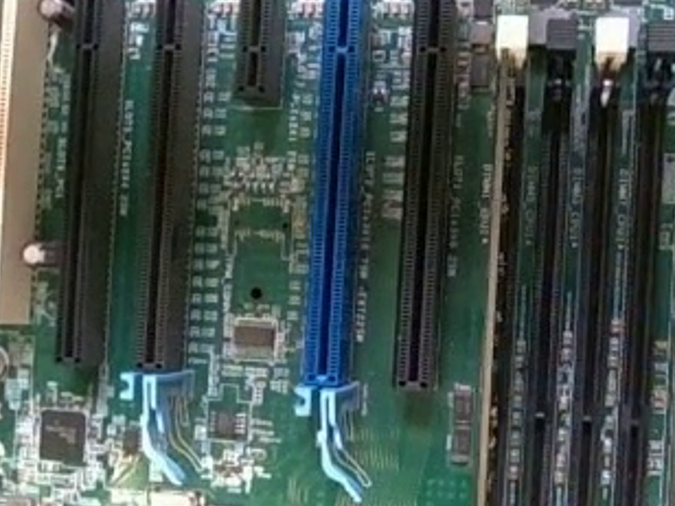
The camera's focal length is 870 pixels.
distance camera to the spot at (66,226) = 8.2in
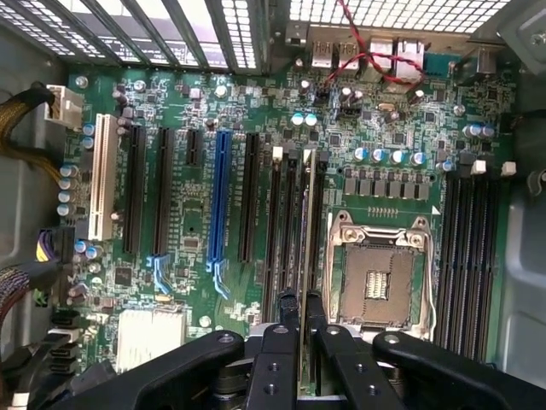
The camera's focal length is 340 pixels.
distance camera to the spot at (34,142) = 8.8in
